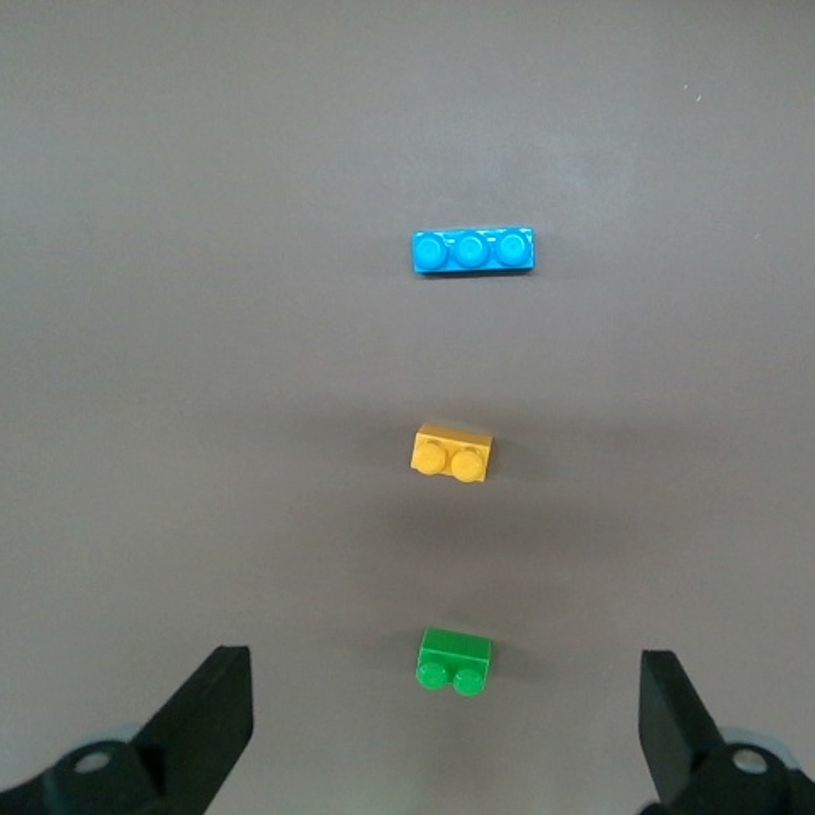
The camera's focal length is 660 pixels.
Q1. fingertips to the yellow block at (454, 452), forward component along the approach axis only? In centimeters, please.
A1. Around 38.3 cm to go.

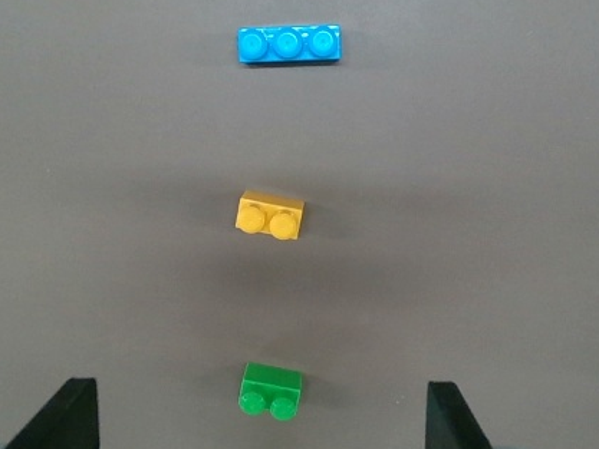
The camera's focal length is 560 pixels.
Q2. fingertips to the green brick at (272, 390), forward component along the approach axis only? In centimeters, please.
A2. Around 40.0 cm to go.

